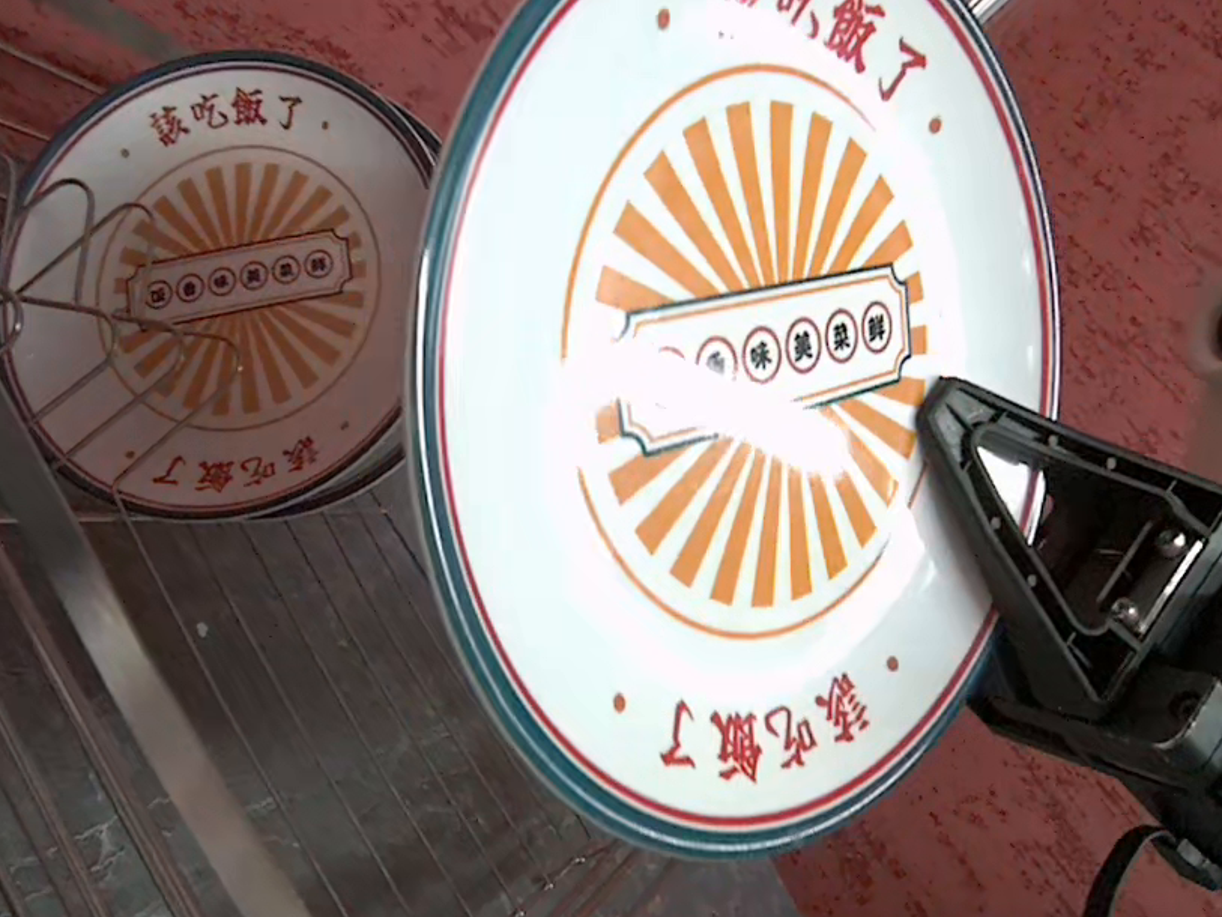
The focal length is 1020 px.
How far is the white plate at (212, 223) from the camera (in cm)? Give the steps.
Actual span ≈ 17.8 cm
Opposite edges: (180, 515), (234, 52)
Span in the image = √((234 − 180)² + (515 − 52)²) = 466 px
Depth = focal length × actual span ÷ span in the image = 1020 × 17.8 ÷ 466 = 39.0 cm
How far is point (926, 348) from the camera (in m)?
0.248
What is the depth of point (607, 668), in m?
0.190
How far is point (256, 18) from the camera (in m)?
0.567
